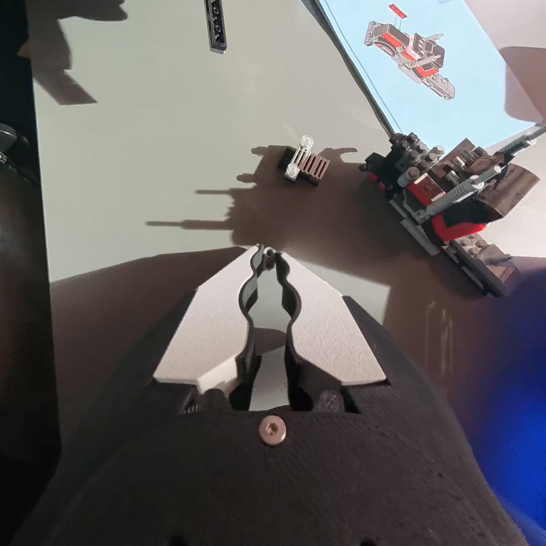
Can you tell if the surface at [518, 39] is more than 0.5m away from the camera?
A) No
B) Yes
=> A
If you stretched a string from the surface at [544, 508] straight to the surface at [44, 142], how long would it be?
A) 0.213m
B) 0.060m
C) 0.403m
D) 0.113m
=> C
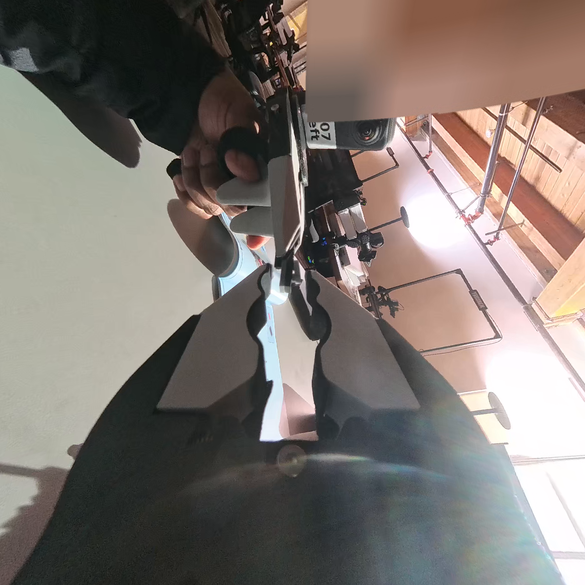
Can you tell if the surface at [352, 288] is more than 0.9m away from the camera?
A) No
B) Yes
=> B
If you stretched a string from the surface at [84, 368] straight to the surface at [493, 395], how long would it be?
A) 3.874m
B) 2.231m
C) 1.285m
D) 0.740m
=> A
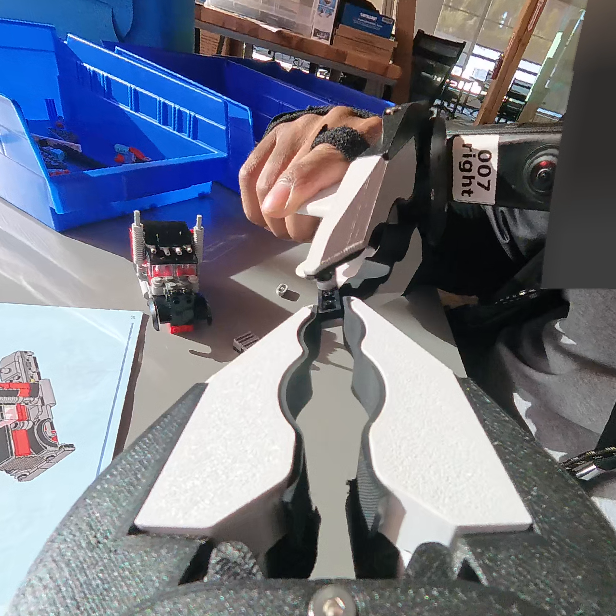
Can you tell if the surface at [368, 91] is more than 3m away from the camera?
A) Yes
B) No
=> B
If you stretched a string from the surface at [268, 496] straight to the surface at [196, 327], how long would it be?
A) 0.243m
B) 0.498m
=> A
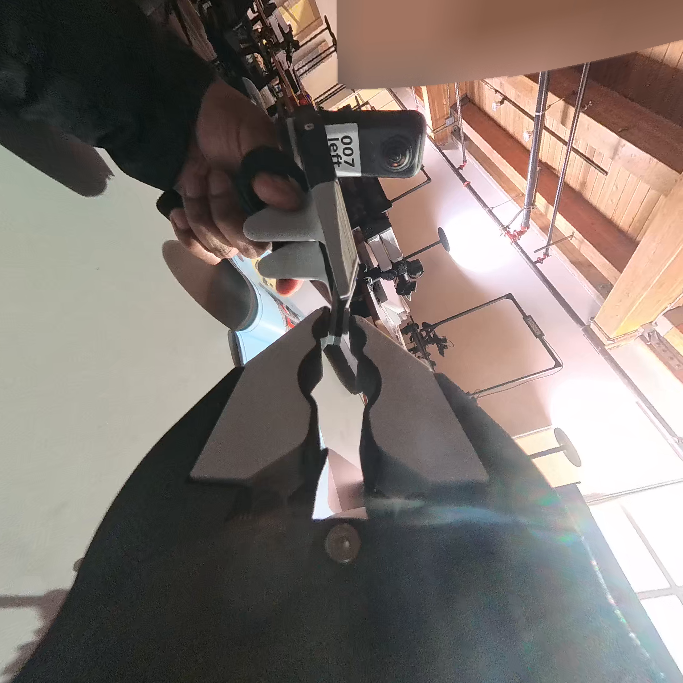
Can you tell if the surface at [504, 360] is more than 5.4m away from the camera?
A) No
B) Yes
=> A
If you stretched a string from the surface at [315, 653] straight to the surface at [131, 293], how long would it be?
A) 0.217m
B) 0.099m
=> A
